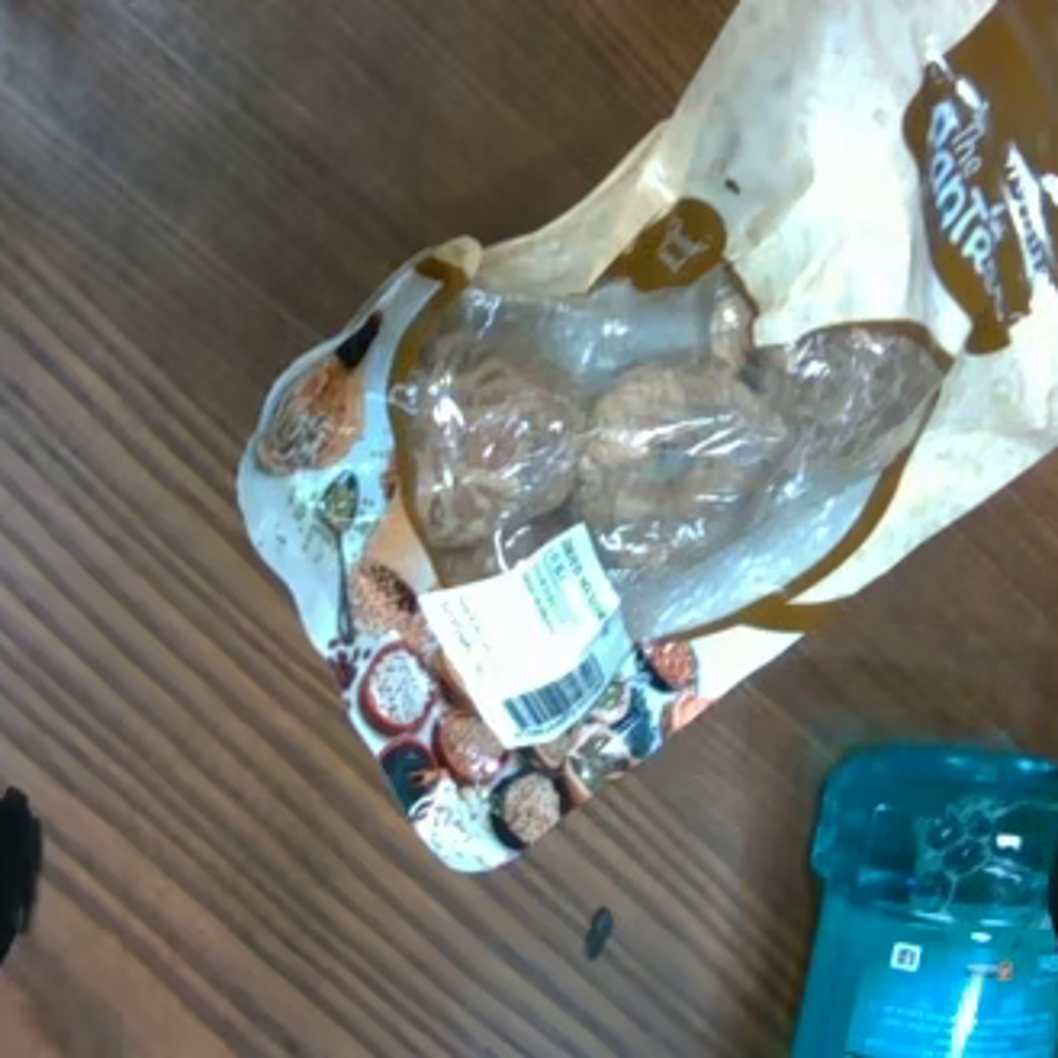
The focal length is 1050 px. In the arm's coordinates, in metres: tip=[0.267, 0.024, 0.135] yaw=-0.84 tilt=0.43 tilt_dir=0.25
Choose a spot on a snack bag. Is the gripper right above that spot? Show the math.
Snack bag: at (651, 413)
Spot straight below the gripper: (410, 599)
Error right in the picture ≈ 0.048 m
Error up in the picture ≈ 0.039 m
Picture right, in the arm's axes = (cos(yaw), sin(yaw)) = (cos(-0.84), sin(-0.84)) = (0.667, -0.745)
Picture up, in the arm's axes = (-sin(yaw), cos(yaw)) = (0.745, 0.667)
Move = error right × picture right + error up × picture up = 0.048 × (0.667, -0.745) + 0.039 × (0.745, 0.667) = (0.061, -0.010) m
Goal = tip + move = (0.267, 0.024) + (0.061, -0.010) = (0.328, 0.014) m
Distance to move = √(0.061² + (-0.010)²) = 0.062 m
Lined up (within 0.02 m)? 0.062 ≥ 0.02, so no
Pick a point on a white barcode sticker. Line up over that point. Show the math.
White barcode sticker: at (529, 628)
Spot straight below the gripper: (410, 599)
Error right in the picture ≈ 0.025 m
Error up in the picture ≈ -0.006 m
Picture right, in the arm's axes = (cos(yaw), sin(yaw)) = (cos(-0.84), sin(-0.84)) = (0.667, -0.745)
Picture up, in the arm's axes = (-sin(yaw), cos(yaw)) = (0.745, 0.667)
Move = error right × picture right + error up × picture up = 0.025 × (0.667, -0.745) + (-0.006) × (0.745, 0.667) = (0.012, -0.023) m
Goal = tip + move = (0.267, 0.024) + (0.012, -0.023) = (0.279, 0.001) m
Distance to move = √(0.012² + (-0.023)²) = 0.026 m
Lined up already (within 0.02 m)? 0.026 ≥ 0.02, so no
